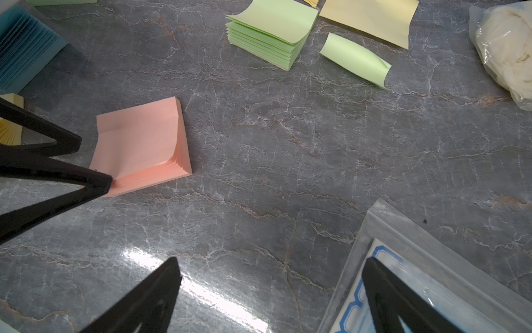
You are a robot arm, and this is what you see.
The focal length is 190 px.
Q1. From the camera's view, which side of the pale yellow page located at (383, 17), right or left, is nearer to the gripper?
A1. Left.

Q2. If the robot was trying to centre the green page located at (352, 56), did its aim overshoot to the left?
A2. Yes.

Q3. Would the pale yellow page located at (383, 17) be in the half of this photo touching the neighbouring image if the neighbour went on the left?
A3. No.

